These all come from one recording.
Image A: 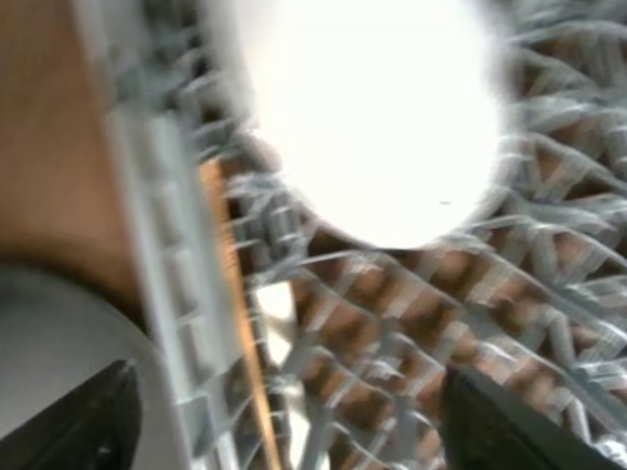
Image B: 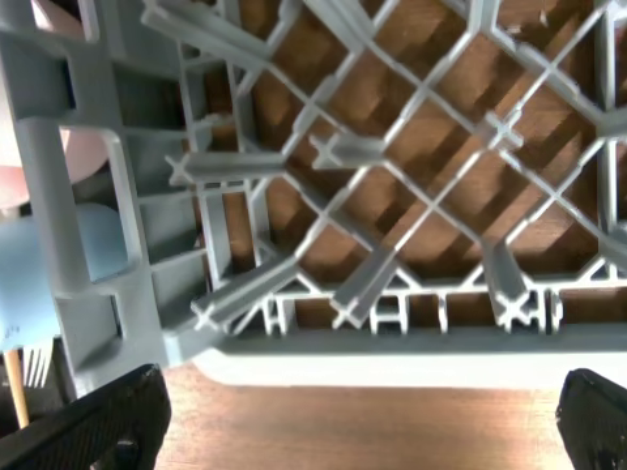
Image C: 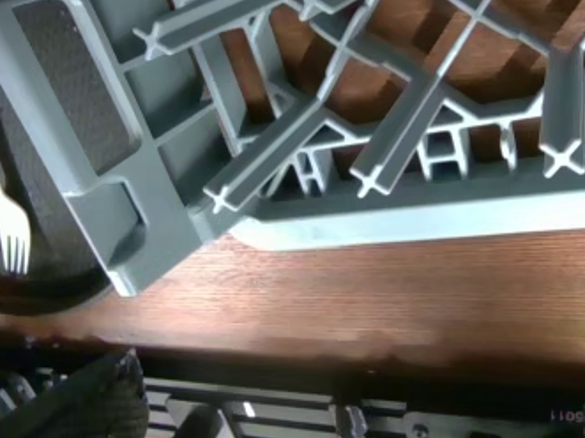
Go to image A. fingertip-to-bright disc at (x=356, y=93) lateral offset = right: 23 mm
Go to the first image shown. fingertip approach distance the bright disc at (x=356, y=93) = 106 mm
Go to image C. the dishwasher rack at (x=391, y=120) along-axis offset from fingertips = 108 mm
